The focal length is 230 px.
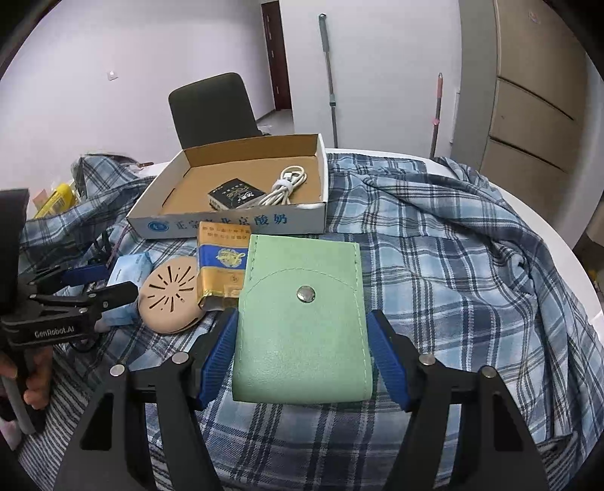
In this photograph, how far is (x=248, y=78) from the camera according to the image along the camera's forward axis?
260.5 cm

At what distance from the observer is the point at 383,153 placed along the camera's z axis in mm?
379

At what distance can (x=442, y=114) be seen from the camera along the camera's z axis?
36.56 inches

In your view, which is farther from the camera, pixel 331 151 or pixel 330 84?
pixel 330 84

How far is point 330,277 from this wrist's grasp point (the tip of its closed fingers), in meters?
0.027

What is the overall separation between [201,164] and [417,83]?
1.182 m

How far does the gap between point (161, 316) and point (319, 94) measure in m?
1.327

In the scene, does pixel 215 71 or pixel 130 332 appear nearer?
pixel 130 332

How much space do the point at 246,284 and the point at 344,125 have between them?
132.4 centimetres

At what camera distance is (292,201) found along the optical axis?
10.90 inches

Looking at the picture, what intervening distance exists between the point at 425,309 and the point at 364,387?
3.76 inches

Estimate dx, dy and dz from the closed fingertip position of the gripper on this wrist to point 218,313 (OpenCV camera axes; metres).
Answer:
(-0.069, 0.014, 0.049)

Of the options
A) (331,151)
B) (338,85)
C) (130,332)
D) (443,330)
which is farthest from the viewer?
(338,85)

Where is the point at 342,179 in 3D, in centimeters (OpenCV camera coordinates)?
(5.6, -9.8, 30.2)

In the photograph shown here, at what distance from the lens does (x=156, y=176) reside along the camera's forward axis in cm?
30.7

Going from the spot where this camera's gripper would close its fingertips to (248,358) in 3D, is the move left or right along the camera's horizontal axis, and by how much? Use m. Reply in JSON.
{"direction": "left", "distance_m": 0.026}

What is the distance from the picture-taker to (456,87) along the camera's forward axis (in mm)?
783

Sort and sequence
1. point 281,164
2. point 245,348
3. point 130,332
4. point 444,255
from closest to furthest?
1. point 245,348
2. point 130,332
3. point 444,255
4. point 281,164

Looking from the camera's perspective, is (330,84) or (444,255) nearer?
(444,255)

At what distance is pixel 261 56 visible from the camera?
2.719 metres

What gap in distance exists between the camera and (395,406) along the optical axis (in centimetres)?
11.8

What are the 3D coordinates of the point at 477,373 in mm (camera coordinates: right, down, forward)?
(68, 47, 61)

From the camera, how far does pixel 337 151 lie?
1.276 ft

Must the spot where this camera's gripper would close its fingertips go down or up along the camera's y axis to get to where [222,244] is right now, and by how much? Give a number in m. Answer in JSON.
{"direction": "up", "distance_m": 0.043}

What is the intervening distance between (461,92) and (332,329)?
135.8 centimetres

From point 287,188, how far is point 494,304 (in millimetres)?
257

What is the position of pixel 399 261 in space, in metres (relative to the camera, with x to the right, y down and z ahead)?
(0.089, 0.008, 0.196)
